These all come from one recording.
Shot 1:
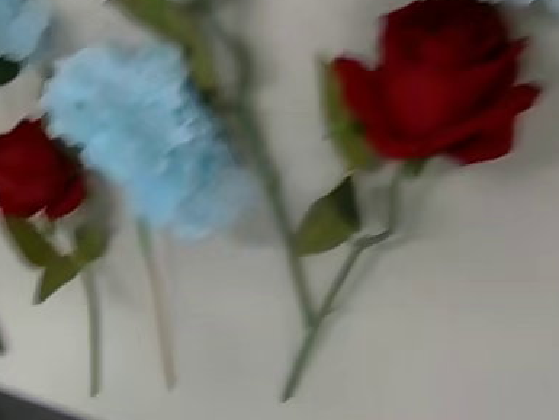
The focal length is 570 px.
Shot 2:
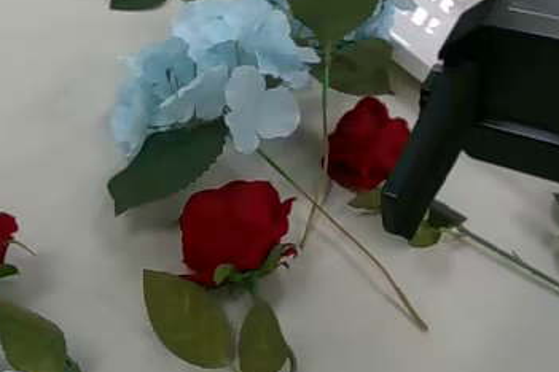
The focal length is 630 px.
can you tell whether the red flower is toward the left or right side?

Right

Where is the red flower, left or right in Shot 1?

Left

